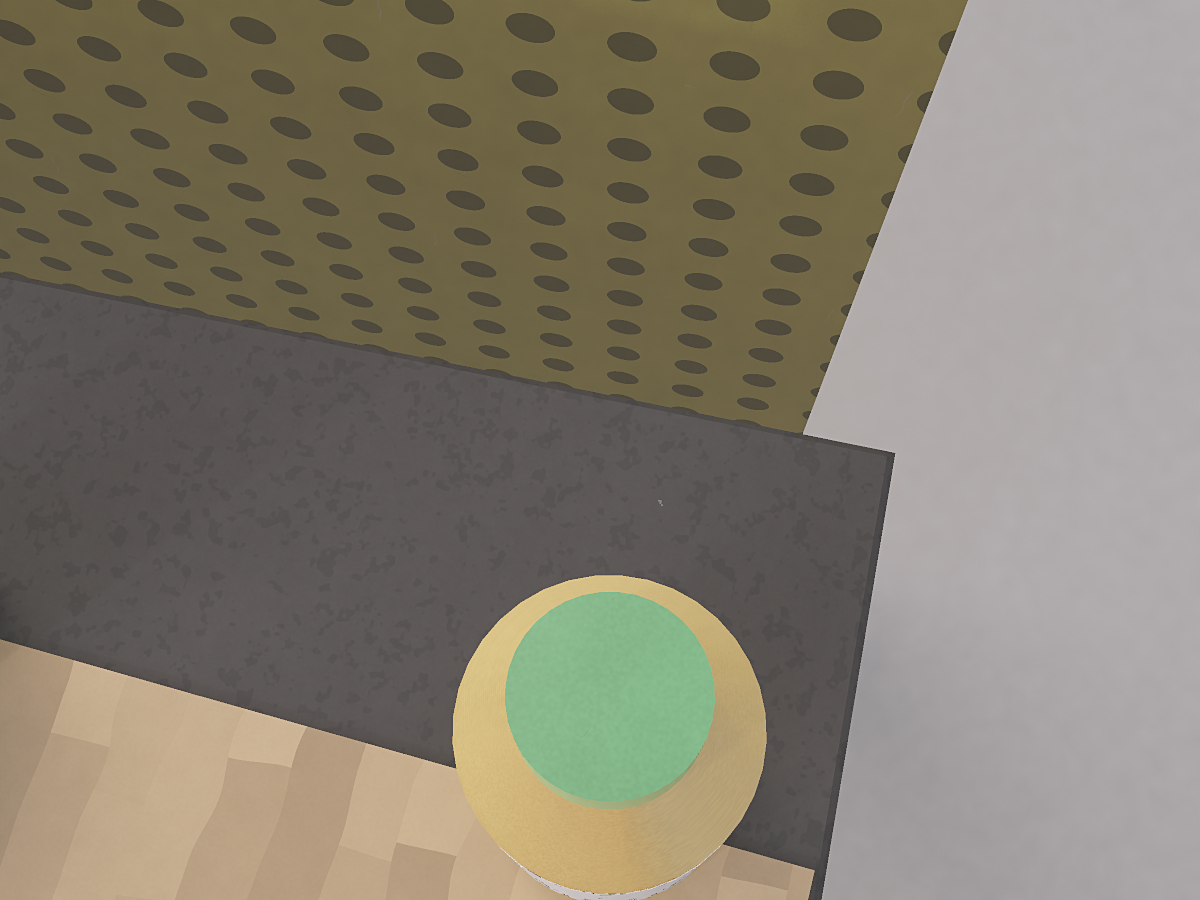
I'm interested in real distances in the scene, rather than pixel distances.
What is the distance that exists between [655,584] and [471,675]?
0.113 feet

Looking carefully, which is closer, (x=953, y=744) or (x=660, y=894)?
(x=660, y=894)

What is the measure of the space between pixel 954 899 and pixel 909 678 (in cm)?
16.2

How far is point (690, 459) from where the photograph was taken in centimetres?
35.6

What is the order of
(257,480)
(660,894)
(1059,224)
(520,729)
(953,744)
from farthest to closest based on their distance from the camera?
(1059,224) > (953,744) > (257,480) > (660,894) > (520,729)

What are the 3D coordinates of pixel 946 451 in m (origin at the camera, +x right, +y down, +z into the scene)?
(0.274, 0.001, 1.217)

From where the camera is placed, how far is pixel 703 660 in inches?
8.71

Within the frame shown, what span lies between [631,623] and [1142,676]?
1032 mm

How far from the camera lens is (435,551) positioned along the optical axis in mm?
349

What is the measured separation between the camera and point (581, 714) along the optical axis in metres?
0.22

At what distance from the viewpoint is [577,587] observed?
257 mm

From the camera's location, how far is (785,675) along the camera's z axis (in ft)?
1.12

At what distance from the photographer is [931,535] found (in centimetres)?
119.6

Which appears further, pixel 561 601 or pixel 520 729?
pixel 561 601

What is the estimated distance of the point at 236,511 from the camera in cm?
35.2

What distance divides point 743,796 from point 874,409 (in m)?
1.00

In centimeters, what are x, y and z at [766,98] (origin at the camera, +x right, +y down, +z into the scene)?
(6.2, -13.1, 57.5)
